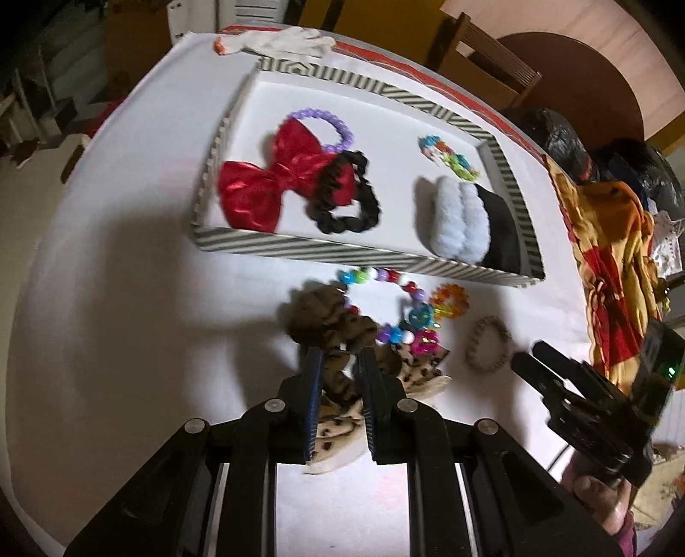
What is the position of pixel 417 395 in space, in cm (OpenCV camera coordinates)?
(5.1, 7.4, 16.5)

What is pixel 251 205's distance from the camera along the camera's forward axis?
0.167 m

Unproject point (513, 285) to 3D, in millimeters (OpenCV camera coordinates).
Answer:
(187, -3, 246)

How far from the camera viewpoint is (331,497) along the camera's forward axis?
5.60 inches

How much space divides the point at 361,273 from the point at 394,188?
3.92 inches

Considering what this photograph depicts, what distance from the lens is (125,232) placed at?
0.143 metres

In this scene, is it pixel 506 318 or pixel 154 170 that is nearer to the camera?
pixel 154 170

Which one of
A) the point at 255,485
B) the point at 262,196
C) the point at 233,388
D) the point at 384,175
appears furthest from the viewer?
the point at 384,175

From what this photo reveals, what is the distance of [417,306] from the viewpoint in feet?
0.665

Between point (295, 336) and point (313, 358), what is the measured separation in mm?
54

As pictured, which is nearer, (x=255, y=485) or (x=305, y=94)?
(x=255, y=485)

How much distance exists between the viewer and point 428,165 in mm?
262

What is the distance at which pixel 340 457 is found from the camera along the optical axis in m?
0.128

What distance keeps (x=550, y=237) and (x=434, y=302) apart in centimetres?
32.6

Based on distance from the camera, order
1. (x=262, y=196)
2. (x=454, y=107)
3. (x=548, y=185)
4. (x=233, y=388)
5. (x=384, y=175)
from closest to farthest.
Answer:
(x=233, y=388) < (x=262, y=196) < (x=384, y=175) < (x=454, y=107) < (x=548, y=185)

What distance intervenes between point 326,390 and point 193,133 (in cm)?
24.4

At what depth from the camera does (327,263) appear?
0.616ft

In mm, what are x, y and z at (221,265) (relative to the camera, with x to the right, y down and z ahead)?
(-82, -15, 164)

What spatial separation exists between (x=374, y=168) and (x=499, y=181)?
0.195m

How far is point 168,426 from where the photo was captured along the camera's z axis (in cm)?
12.3

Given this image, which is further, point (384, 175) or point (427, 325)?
point (384, 175)

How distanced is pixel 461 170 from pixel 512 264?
0.130 metres

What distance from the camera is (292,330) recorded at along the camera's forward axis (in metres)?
0.157
